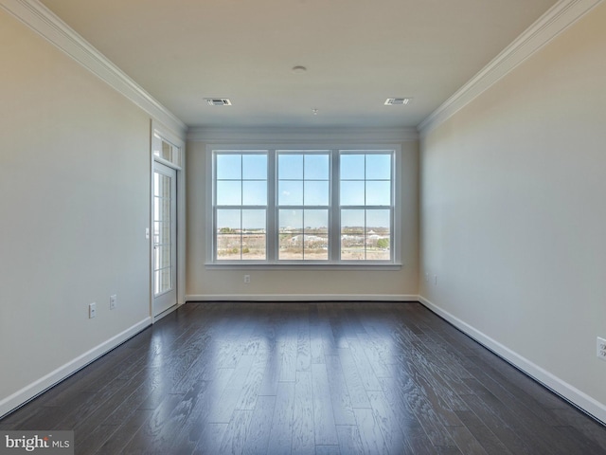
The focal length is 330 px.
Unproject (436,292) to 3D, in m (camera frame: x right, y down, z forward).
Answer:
(1.77, 0.86, 4.38)

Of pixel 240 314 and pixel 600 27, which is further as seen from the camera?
pixel 240 314

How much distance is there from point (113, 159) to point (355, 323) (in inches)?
123

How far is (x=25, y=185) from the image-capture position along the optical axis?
2.16 meters

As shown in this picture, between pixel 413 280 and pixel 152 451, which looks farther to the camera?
pixel 413 280

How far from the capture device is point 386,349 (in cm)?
313

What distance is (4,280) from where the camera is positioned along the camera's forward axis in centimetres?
203

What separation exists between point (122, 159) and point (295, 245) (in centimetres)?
262

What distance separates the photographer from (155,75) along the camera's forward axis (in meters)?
3.24

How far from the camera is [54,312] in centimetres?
242

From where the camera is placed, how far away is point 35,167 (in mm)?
2250

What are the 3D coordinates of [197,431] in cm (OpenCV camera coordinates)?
(-59, 115, 187)

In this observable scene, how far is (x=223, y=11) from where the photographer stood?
228 cm

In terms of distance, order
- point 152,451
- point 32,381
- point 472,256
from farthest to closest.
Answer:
point 472,256, point 32,381, point 152,451

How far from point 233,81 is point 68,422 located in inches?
120

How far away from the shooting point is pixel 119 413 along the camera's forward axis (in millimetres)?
2053

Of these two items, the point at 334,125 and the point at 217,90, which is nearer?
the point at 217,90

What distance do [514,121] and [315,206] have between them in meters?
2.84

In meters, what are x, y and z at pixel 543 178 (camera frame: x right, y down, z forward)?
(1.77, -0.36, 2.44)

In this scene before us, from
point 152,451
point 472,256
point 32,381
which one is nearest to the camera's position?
point 152,451

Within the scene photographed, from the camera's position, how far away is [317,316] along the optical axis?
4254 millimetres

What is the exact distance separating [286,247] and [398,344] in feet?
7.60

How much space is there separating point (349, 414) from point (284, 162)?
3.76 m
